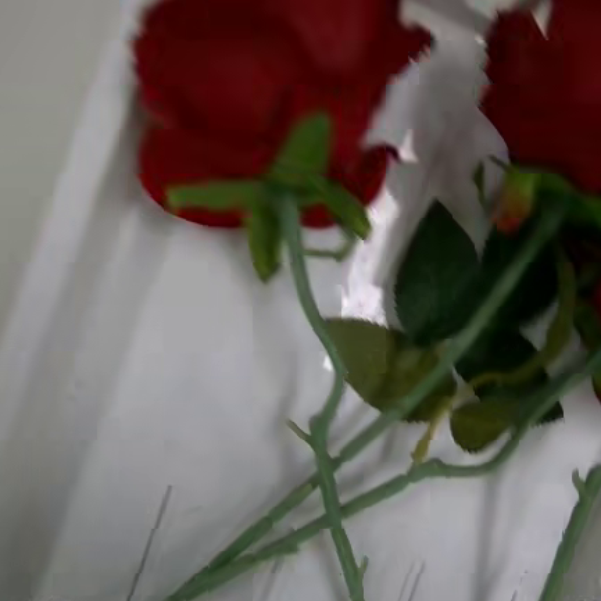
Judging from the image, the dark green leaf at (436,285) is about 4.4 centimetres long.
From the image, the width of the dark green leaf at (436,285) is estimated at 3.1 centimetres.
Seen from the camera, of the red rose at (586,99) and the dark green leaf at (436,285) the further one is the dark green leaf.
